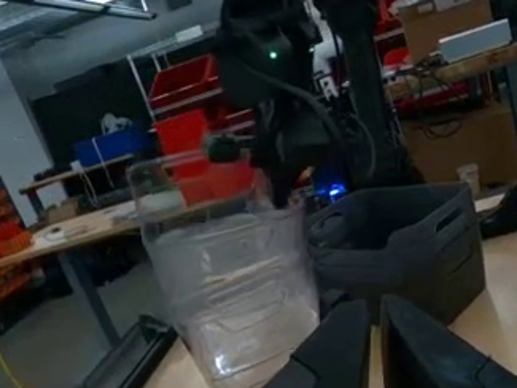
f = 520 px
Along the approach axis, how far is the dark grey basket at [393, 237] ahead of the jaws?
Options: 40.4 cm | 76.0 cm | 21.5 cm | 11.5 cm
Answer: 40.4 cm
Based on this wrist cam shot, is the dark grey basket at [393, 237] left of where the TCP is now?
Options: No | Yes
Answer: No
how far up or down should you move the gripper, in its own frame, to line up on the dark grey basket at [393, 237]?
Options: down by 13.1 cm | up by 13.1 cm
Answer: down by 13.1 cm
